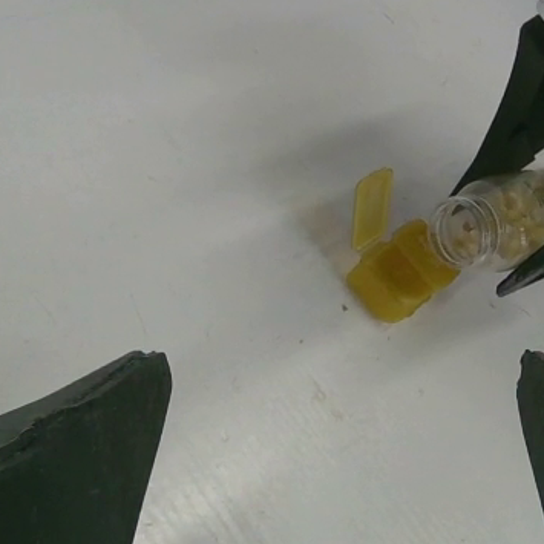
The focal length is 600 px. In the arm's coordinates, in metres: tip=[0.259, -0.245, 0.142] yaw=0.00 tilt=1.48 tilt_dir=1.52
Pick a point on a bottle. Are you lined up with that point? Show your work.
Bottle: at (500, 218)
Spot straight below the gripper: (190, 486)
Gap right in the picture ≈ 0.112 m
Gap up in the picture ≈ 0.126 m
Picture right, in the arm's axes = (cos(yaw), sin(yaw)) = (cos(0.00), sin(0.00)) = (1.000, 0.000)
Picture up, in the arm's axes = (-sin(yaw), cos(yaw)) = (0.000, 1.000)
Move = gap right × picture right + gap up × picture up = 0.112 × (1.000, 0.000) + 0.126 × (0.000, 1.000) = (0.112, 0.126) m
New position = tip + move = (0.259, -0.245) + (0.112, 0.126) = (0.371, -0.119) m
Distance to move = √(0.112² + 0.126²) = 0.169 m
Lined up (within 0.02 m)? 0.169 ≥ 0.02, so no
